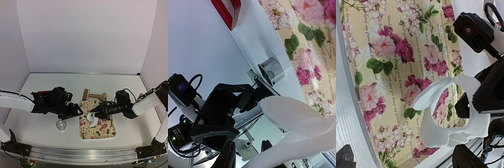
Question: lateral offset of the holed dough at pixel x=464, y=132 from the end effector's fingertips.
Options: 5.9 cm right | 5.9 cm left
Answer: 5.9 cm right

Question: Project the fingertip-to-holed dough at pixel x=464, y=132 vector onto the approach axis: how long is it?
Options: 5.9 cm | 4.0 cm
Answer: 4.0 cm

